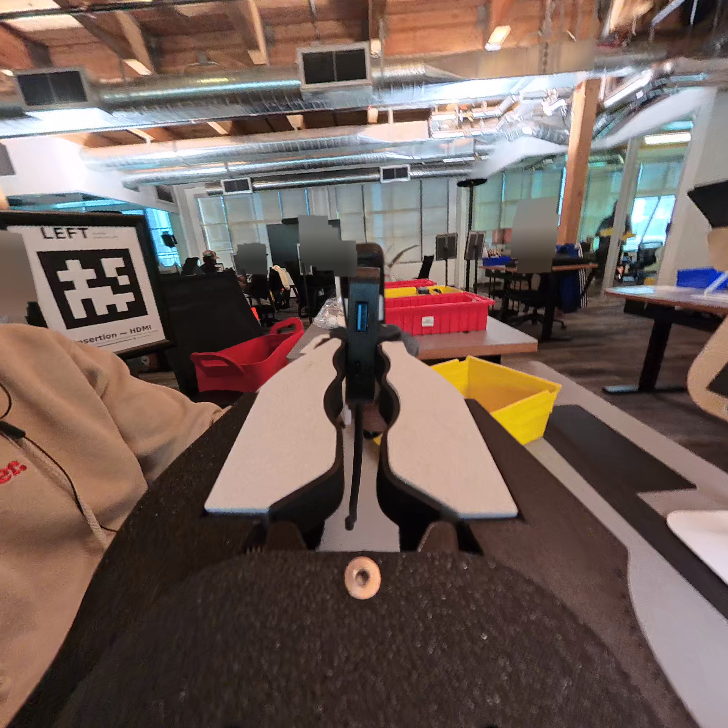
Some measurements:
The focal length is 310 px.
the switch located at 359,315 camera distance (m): 0.12
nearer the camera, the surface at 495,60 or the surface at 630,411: surface at 630,411
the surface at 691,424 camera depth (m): 1.76
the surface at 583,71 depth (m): 3.05
